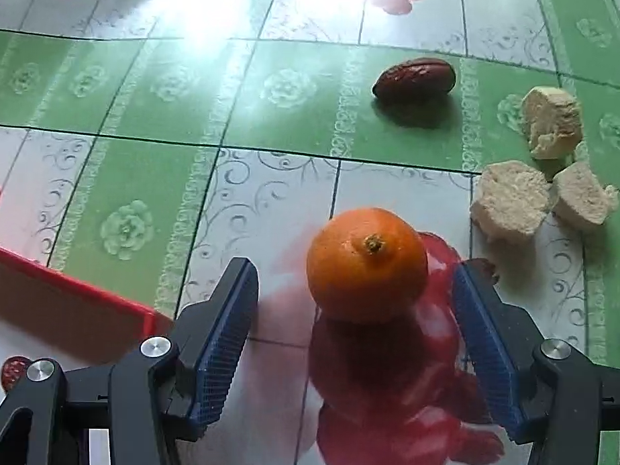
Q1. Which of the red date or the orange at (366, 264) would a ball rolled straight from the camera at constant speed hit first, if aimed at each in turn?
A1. the orange

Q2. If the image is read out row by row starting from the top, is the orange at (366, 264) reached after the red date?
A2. yes

